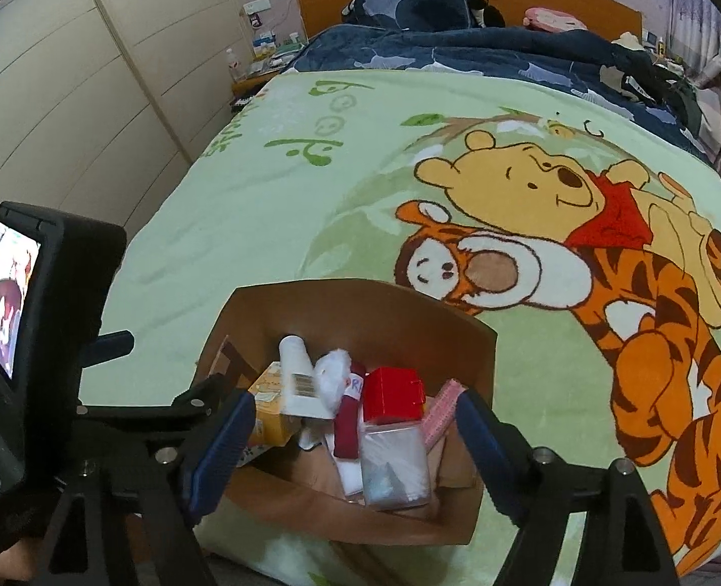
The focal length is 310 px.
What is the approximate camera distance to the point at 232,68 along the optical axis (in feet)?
4.138

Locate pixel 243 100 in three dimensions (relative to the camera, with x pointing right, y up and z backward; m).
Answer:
(-0.528, 0.887, -1.154)

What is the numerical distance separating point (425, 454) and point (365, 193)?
0.400 m

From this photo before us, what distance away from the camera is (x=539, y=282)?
0.366 m

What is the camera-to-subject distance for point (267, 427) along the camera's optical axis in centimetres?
24.9

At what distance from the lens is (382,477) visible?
0.761ft

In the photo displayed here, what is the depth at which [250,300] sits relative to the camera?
0.867 feet

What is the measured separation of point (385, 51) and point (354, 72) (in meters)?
0.266

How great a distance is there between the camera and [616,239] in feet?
1.211

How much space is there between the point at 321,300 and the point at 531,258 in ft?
0.985

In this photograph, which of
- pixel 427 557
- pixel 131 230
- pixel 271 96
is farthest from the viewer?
pixel 131 230

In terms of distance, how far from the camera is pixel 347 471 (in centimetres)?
26.1

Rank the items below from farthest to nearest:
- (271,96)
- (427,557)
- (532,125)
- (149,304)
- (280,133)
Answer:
(271,96), (280,133), (532,125), (149,304), (427,557)

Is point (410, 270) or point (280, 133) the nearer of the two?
point (410, 270)

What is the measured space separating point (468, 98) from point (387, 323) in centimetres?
66.3

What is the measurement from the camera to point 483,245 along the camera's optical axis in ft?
1.350

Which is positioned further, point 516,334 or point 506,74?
point 506,74

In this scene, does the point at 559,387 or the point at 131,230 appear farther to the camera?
the point at 131,230

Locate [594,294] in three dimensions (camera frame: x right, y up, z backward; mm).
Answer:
(323, 2, -339)

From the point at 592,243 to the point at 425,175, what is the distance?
30.1 centimetres

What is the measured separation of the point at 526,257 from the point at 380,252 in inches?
8.21

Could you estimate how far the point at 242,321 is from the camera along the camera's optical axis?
268 millimetres

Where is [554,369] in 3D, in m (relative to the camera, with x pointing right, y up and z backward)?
(0.232, -0.089, -0.310)
